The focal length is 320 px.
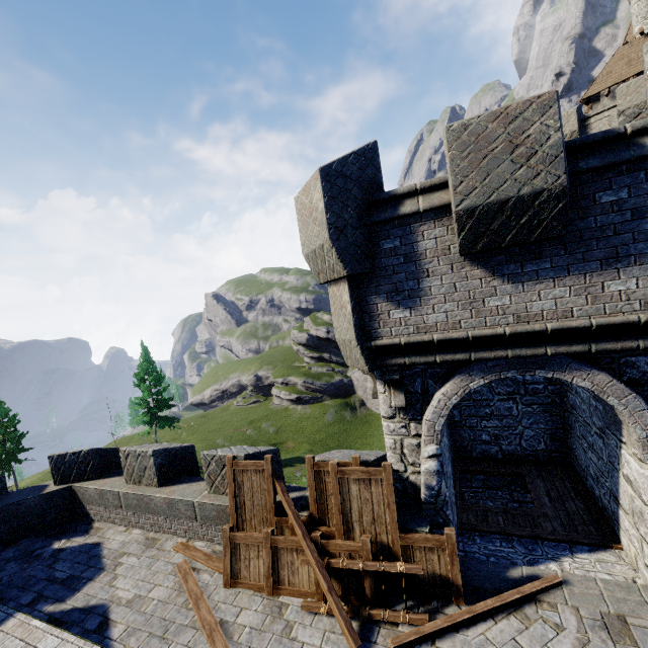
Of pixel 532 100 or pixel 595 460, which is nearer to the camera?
pixel 532 100

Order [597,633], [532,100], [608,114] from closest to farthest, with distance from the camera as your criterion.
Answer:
[532,100] → [597,633] → [608,114]

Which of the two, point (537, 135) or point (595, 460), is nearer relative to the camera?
point (537, 135)

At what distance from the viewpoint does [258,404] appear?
62469 mm

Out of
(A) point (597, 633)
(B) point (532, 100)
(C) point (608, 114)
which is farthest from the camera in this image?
(C) point (608, 114)

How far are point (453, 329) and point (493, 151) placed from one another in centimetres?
259

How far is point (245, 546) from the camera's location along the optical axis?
6430mm

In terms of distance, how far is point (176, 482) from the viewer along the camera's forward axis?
880 centimetres

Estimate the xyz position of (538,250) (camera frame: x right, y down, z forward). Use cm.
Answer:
(312, -107, 473)

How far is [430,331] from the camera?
17.8 ft

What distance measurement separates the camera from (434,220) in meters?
5.20

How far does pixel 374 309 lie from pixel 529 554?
5521mm

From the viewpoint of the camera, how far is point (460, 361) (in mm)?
5410

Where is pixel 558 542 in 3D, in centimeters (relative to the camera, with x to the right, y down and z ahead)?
(456, 424, 630)

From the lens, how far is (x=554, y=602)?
5129 mm

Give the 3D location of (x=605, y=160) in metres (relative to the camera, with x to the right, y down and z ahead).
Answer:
(3.70, -2.15, 4.25)

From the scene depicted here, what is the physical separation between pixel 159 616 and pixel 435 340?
7111 millimetres

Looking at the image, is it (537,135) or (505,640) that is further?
(505,640)

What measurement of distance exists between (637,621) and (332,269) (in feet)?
22.8

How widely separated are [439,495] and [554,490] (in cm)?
395

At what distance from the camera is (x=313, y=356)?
64312mm

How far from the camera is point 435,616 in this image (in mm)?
5219

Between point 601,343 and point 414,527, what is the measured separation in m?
4.25
